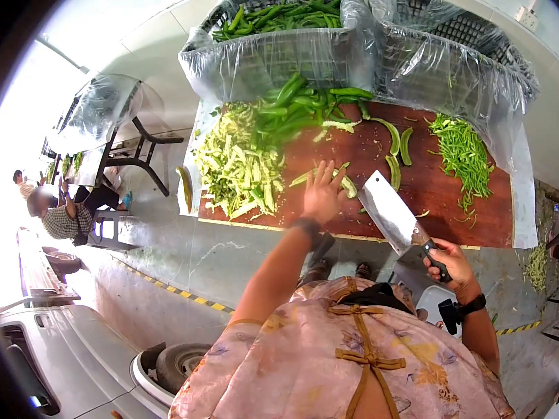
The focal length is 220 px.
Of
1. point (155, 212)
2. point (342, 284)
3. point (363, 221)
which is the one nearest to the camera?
point (342, 284)

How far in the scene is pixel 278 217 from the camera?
0.55 metres

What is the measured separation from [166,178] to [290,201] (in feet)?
4.54

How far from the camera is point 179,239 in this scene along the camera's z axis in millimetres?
1419

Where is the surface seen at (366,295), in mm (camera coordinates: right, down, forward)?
(148, 150, 331)

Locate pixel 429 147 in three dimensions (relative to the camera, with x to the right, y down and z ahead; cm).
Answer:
(40.9, -18.3, 47.2)

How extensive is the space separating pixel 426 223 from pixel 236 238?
1100 mm

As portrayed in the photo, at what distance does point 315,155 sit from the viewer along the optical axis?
0.55m

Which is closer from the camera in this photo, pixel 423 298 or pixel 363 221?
pixel 363 221

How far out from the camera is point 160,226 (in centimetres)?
147.7

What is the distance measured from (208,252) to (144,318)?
908 millimetres

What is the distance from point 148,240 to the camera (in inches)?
58.73

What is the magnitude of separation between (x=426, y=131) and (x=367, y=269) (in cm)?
89.1

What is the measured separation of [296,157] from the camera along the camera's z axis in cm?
55.9

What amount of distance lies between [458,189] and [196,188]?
768 mm

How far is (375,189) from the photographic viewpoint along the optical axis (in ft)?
1.47

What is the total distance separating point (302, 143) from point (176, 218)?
1219 mm

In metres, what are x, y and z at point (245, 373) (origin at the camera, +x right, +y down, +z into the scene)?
(-0.037, 0.151, 0.155)

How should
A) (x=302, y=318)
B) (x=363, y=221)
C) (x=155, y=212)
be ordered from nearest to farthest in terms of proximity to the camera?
(x=302, y=318), (x=363, y=221), (x=155, y=212)

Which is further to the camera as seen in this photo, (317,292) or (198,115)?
(198,115)

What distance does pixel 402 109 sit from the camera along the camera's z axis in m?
0.51

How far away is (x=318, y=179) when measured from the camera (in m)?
0.51

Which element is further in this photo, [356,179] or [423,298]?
[423,298]
